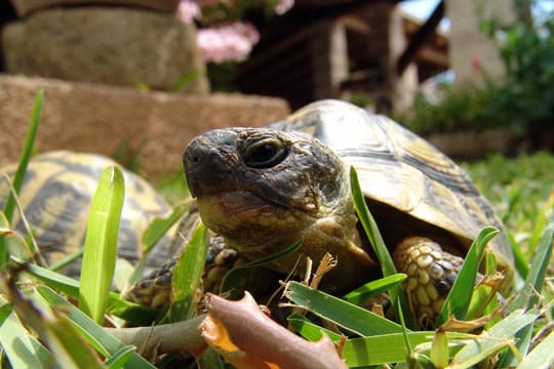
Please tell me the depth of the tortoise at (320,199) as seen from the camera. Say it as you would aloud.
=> Nine inches.
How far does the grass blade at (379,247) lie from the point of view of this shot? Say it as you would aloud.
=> Nine inches.
